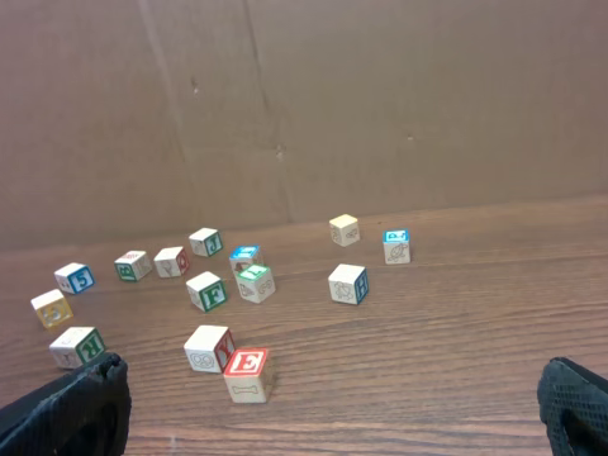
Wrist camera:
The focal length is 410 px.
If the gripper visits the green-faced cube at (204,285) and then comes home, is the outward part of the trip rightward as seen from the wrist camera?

No.

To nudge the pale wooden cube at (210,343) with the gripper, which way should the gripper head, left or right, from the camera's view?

Left.

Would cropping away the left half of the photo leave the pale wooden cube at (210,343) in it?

No.

